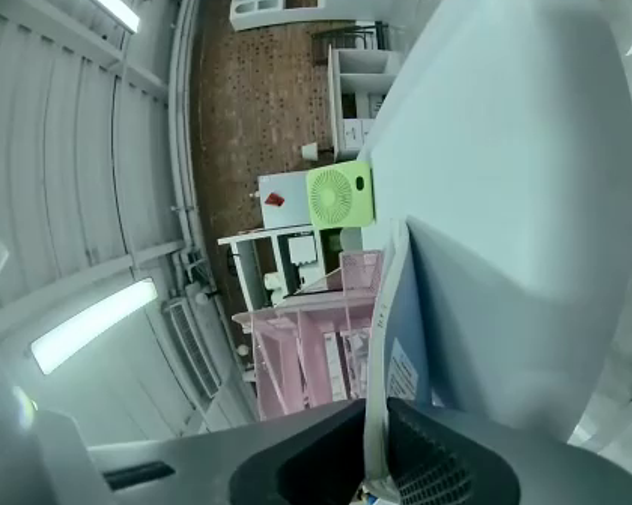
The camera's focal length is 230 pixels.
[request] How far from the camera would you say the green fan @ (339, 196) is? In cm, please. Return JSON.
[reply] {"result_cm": 47}
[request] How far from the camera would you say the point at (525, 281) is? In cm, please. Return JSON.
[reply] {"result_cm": 8}
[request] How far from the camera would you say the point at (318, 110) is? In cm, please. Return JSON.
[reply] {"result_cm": 264}
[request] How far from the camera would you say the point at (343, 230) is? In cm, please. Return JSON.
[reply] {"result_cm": 218}
